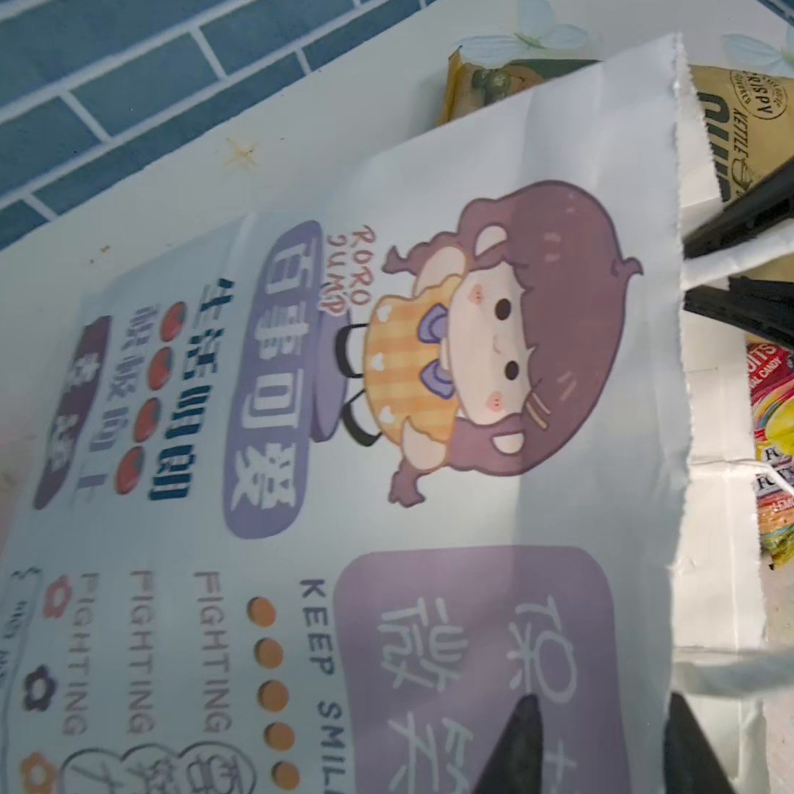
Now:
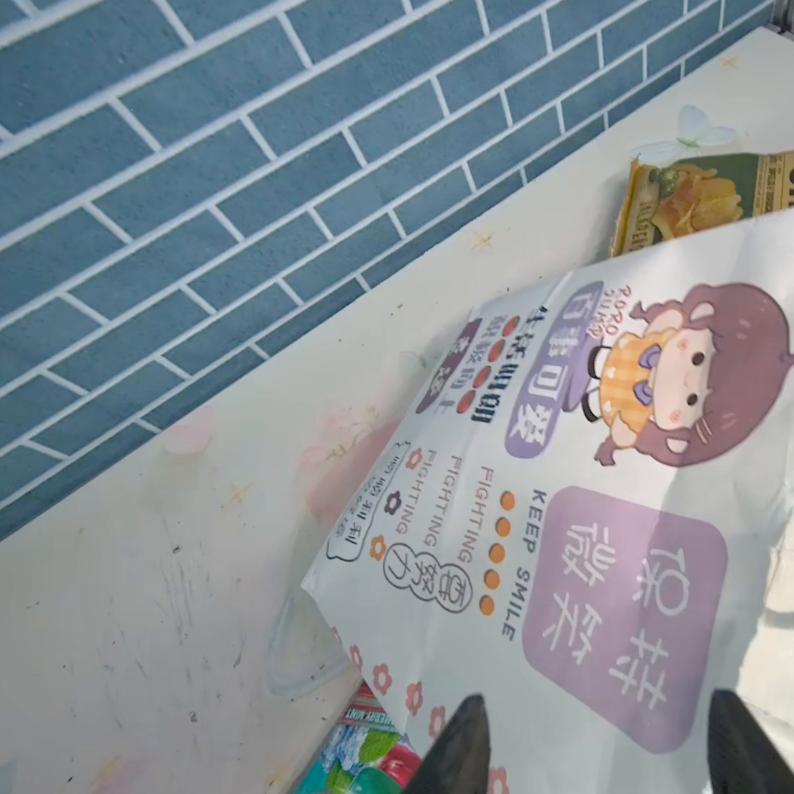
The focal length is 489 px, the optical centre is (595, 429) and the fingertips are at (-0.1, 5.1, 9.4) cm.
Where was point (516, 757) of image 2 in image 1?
out of view
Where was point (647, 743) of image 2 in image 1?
out of view
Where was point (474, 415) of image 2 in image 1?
[152, 490]
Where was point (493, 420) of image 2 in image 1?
[191, 490]
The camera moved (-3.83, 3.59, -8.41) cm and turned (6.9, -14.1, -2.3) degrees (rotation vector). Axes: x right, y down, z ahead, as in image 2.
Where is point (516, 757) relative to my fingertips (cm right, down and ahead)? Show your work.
Match in image 1: out of view, so can't triangulate
Depth by eye ~ 17.1 cm
Right of the camera ~ -2.7 cm
Down from the camera ~ 10.6 cm
Offset = (right, down, depth) - fingertips = (-2.7, 10.6, 17.1) - (-0.1, 5.1, 9.4) = (-2.6, 5.5, 7.7) cm
Is that point where the fingertips would close? no
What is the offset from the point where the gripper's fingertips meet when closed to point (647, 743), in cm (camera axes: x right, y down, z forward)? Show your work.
Match in image 1: out of view, so can't triangulate
Depth by eye ~ 14.3 cm
Right of the camera ~ 1.5 cm
Down from the camera ~ 8.5 cm
Offset = (right, down, depth) - fingertips = (1.5, 8.5, 14.3) - (-0.1, 5.1, 9.4) = (1.6, 3.4, 4.9) cm
Is that point where the fingertips would close? no
